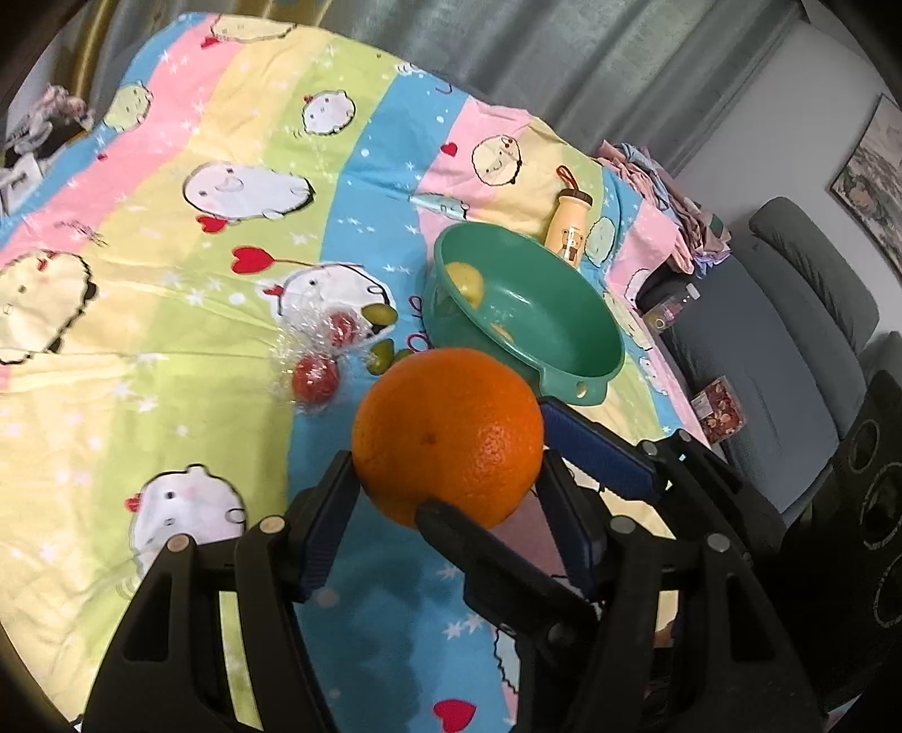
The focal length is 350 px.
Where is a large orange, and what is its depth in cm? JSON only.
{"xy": [449, 426], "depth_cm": 9.2}
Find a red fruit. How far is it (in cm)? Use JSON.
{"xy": [314, 380], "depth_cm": 20.2}
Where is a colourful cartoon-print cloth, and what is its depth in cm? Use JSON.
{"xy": [258, 164], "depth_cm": 36.0}
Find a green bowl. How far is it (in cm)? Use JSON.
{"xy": [565, 344], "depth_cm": 38.7}
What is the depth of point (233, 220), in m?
0.273
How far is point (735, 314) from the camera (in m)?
0.652
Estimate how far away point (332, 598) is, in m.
0.141
